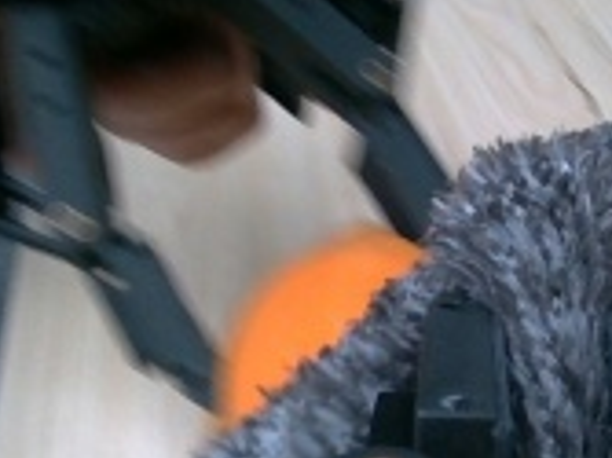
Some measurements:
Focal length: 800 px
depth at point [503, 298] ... 9 centimeters
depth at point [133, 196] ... 38 centimeters
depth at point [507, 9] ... 45 centimeters
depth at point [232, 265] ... 34 centimeters
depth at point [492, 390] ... 7 centimeters
